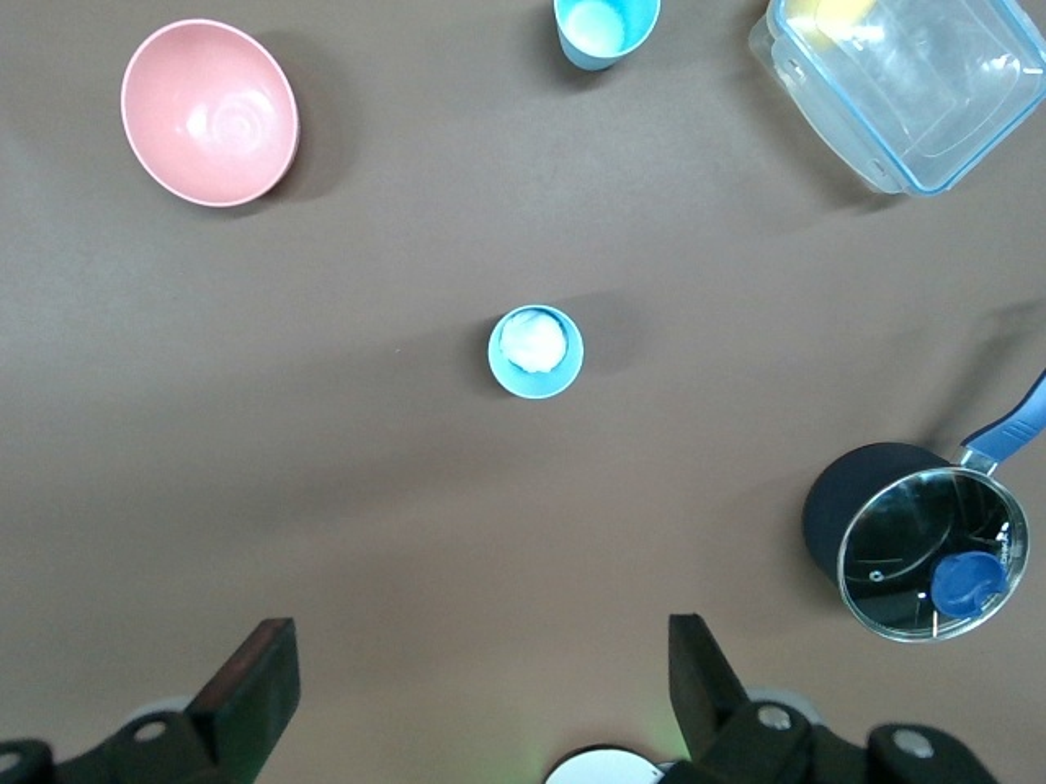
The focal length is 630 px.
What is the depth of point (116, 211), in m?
0.551
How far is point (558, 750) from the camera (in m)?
0.702
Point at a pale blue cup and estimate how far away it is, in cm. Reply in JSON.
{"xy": [525, 384], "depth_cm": 57.4}
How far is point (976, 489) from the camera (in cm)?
55.8
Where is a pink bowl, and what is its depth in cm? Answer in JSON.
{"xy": [208, 106], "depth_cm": 52.2}
